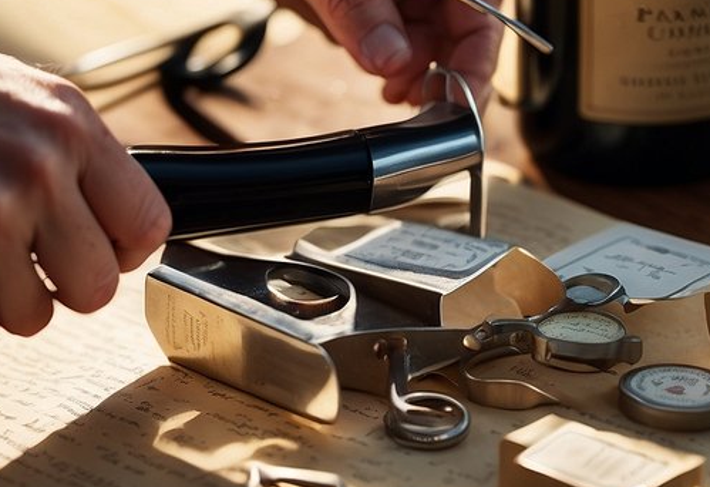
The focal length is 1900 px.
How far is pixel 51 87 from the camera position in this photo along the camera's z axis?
799 millimetres

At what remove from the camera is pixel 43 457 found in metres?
0.79

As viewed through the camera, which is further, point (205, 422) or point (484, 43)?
point (484, 43)

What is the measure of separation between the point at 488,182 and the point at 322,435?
0.28 metres

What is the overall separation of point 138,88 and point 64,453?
1.41 feet

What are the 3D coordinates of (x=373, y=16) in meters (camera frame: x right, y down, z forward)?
(0.01, -0.12, 1.02)

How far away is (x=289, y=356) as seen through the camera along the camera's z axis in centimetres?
80

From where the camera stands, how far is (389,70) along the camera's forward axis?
101 cm

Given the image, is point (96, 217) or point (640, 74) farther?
point (640, 74)

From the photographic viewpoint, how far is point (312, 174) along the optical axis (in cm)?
88

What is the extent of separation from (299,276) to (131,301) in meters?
0.11

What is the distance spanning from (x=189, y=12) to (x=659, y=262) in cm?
47

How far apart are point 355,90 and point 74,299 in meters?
0.39

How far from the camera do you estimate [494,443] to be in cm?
79

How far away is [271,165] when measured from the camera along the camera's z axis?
0.86m

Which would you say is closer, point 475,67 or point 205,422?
point 205,422

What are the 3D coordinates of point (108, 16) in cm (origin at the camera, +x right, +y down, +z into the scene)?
(-16, -15, 127)

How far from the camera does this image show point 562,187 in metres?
1.03

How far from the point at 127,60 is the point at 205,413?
431mm

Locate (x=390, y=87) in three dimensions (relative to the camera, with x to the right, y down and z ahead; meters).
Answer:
(0.02, -0.09, 1.05)

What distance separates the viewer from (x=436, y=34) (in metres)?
1.08
